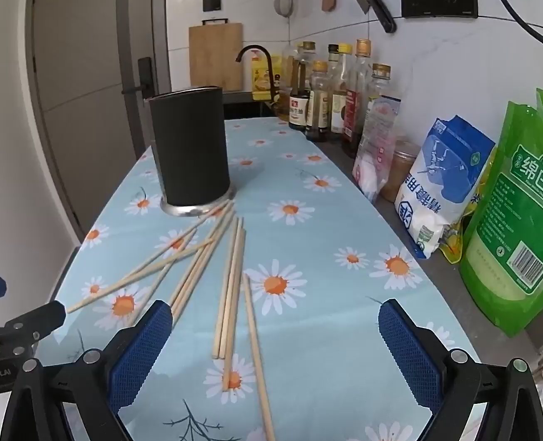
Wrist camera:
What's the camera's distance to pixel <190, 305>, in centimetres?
22.3cm

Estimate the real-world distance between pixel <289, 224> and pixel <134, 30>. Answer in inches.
52.3in

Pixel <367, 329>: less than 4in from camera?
No

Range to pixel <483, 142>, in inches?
7.3in

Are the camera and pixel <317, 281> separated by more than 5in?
Yes

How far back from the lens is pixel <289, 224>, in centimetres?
32.5cm

